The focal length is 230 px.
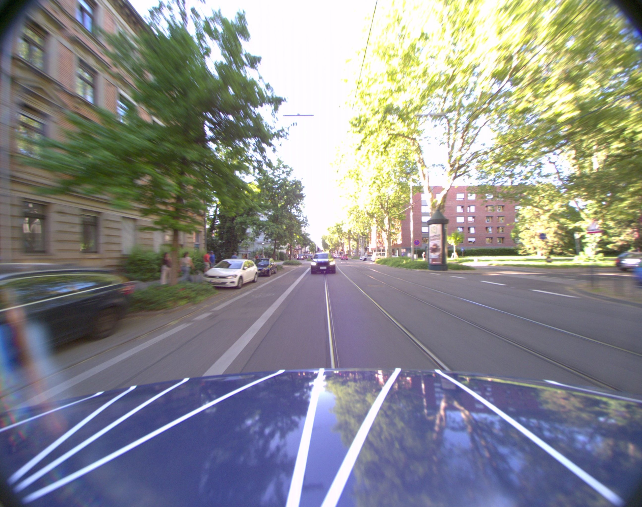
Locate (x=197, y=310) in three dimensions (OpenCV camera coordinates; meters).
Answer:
(-4.14, 1.79, 7.47)

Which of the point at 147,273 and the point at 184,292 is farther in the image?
the point at 147,273

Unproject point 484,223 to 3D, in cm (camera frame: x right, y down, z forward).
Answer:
(4579, -912, 6366)

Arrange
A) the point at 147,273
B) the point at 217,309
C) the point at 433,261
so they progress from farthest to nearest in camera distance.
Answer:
the point at 433,261, the point at 147,273, the point at 217,309

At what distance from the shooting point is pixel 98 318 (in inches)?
176

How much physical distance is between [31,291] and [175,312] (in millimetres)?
3521

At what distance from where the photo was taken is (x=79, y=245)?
33.0ft

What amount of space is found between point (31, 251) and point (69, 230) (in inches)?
55.7

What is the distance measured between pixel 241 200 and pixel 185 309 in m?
4.70

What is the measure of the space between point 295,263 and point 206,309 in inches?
1060

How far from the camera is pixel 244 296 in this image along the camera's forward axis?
9713 millimetres

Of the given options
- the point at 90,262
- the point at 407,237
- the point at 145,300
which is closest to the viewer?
the point at 145,300

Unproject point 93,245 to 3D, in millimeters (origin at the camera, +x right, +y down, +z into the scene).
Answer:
(-11287, -525, 11116)

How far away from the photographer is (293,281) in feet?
46.9

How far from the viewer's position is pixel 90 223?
11.3m

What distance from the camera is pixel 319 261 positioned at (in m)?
17.6

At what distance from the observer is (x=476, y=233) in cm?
6376

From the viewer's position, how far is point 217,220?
29518 mm

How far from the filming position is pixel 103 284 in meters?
4.73

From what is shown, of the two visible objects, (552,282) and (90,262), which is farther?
(552,282)

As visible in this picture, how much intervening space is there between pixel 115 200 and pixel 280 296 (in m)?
5.95

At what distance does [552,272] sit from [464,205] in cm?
5501

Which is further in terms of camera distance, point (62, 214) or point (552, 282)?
point (552, 282)
